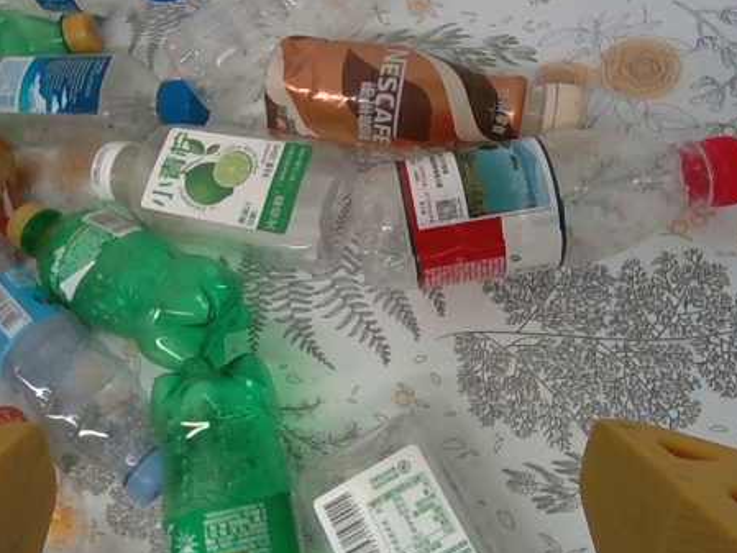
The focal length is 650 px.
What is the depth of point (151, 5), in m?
0.49
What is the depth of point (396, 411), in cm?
32.1
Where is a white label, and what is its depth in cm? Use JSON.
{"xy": [404, 552], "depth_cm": 25.9}
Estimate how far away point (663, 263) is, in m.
0.31
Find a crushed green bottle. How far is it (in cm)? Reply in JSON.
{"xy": [138, 289], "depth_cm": 32.8}
